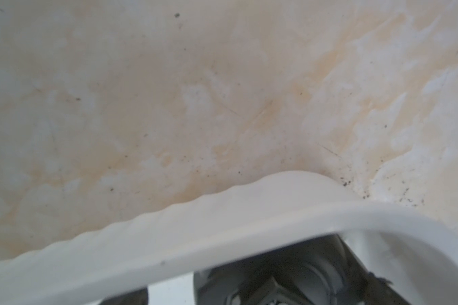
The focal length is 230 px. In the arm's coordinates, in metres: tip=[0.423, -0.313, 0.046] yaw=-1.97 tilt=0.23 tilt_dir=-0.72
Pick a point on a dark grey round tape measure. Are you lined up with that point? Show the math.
Dark grey round tape measure: at (278, 296)
Going straight down, the gripper lands at: (246, 285)
Gap right in the picture: about 0.011 m
Gap up in the picture: about 0.006 m (as if seen from straight overhead; perspective puts the point's pixel below the landing spot)
Picture right, in the arm's axes = (cos(yaw), sin(yaw)) = (cos(-1.97), sin(-1.97)) = (-0.389, -0.921)
Picture up, in the arm's axes = (-sin(yaw), cos(yaw)) = (0.921, -0.389)
Move = gap right * picture right + gap up * picture up = 0.011 * (-0.389, -0.921) + 0.006 * (0.921, -0.389) = (0.001, -0.012) m
Goal = tip + move = (0.423, -0.313) + (0.001, -0.012) = (0.424, -0.325) m
Distance to move = sqrt(0.001^2 + (-0.012)^2) = 0.012 m
Lined up (within 0.02 m)? 0.012 < 0.02, so yes
